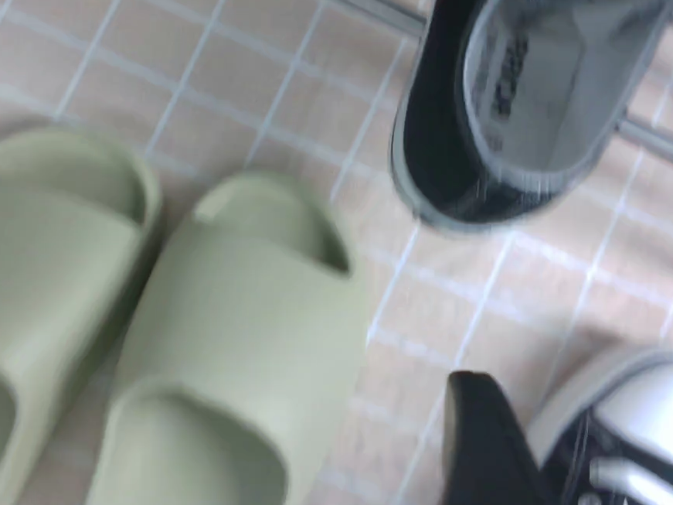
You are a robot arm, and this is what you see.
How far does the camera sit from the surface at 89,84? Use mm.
354
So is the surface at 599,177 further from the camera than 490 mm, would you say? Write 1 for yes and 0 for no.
0
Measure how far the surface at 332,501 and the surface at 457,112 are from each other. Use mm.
212
